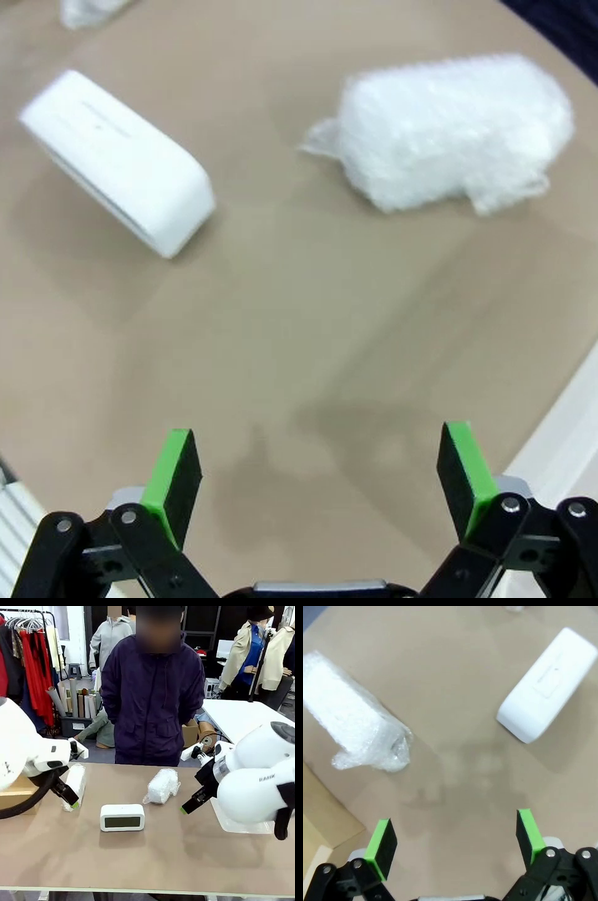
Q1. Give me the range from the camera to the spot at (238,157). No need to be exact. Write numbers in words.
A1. three hundred ten millimetres

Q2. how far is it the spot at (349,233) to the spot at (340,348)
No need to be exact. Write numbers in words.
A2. seventy-seven millimetres

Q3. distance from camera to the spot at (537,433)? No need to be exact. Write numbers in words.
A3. two hundred seventy-five millimetres

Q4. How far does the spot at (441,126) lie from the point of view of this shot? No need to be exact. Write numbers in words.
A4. two hundred thirty-two millimetres

